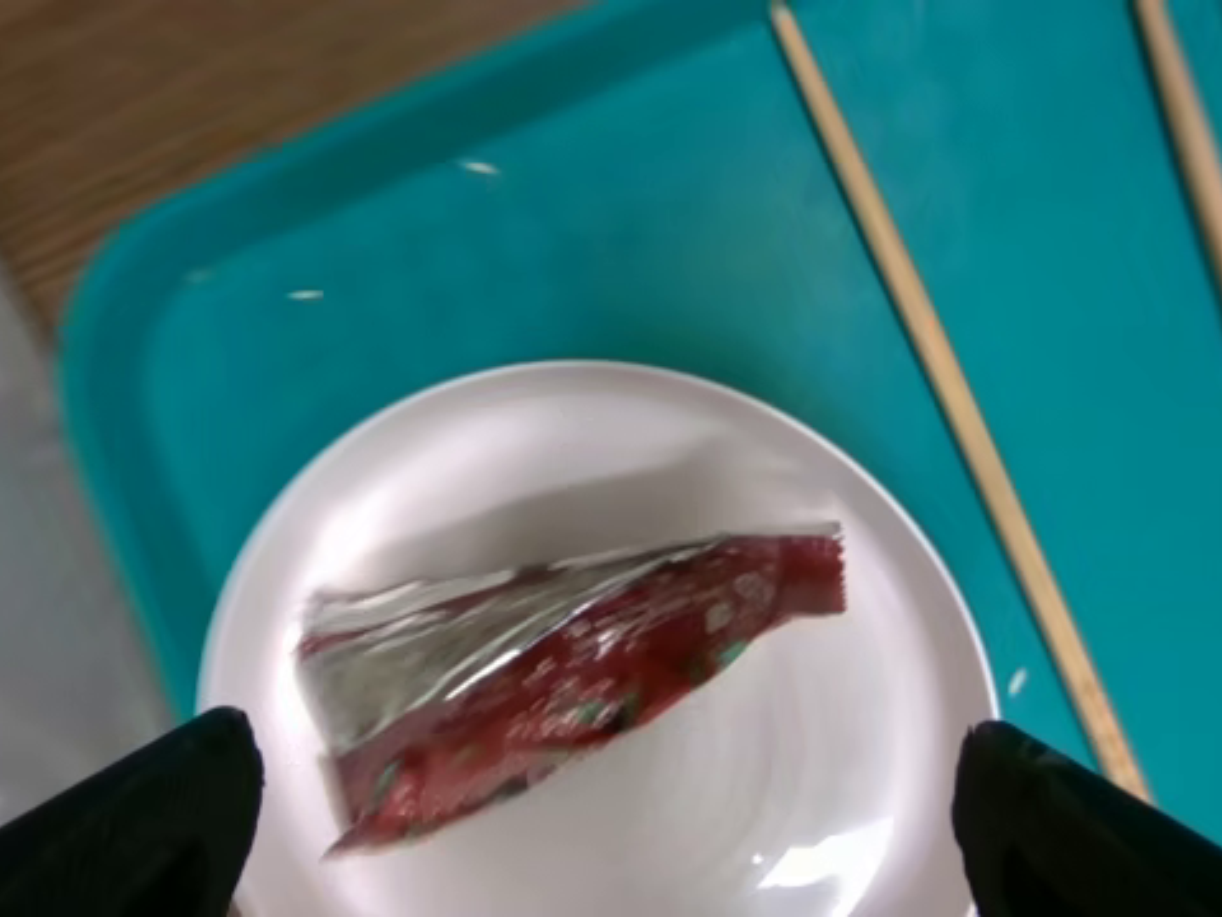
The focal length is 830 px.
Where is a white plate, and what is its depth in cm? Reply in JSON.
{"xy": [757, 811], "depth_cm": 20.8}
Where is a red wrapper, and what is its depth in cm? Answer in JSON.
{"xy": [474, 676], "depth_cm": 18.2}
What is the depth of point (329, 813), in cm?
21.5
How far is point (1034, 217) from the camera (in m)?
0.191
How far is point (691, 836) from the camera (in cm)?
21.1
